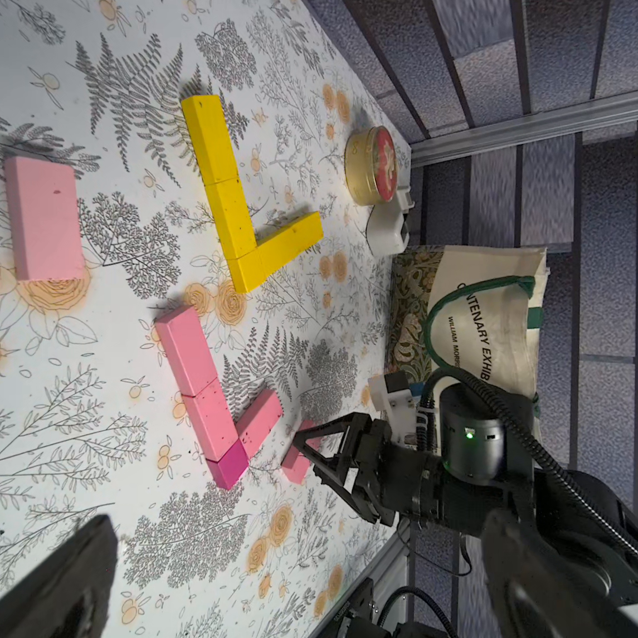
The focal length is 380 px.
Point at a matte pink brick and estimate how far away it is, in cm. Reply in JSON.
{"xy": [261, 414], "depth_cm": 35.7}
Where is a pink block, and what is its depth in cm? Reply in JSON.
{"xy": [42, 187], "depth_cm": 20.0}
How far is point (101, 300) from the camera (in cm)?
24.3
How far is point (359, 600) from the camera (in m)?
0.562
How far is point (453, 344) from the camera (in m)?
0.572
